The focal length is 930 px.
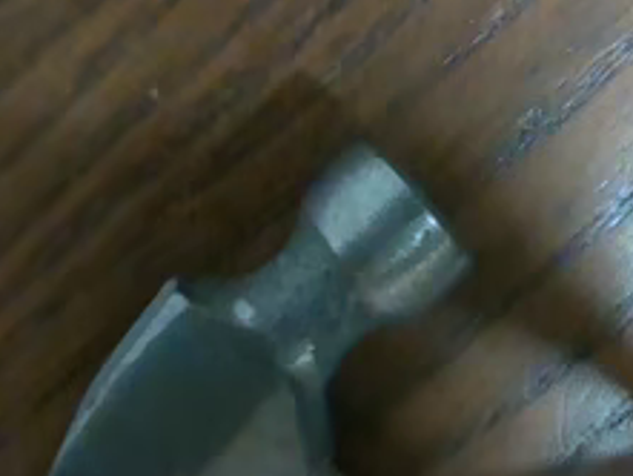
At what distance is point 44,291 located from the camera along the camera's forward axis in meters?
0.100

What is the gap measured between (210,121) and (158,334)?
23mm

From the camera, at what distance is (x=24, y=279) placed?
0.100 metres

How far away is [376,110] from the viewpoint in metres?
0.096

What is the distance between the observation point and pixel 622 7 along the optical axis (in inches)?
3.70

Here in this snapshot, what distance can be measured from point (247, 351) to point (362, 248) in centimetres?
1.5

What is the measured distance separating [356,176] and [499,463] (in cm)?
3.8

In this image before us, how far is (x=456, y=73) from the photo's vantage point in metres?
0.095

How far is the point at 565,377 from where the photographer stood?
4.05 inches

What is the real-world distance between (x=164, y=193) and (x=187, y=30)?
0.017 m

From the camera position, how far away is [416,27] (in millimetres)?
94

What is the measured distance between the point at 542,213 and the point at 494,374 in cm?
1.9

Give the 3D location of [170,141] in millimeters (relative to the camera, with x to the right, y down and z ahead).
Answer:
(-15, -10, 97)

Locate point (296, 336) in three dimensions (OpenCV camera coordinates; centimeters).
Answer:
(-0.2, 0.9, 8.8)

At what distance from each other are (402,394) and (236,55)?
1.60 inches

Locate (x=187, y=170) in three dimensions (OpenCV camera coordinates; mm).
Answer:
(-13, -7, 97)

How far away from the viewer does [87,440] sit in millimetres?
92

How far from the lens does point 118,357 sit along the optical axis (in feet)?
0.297
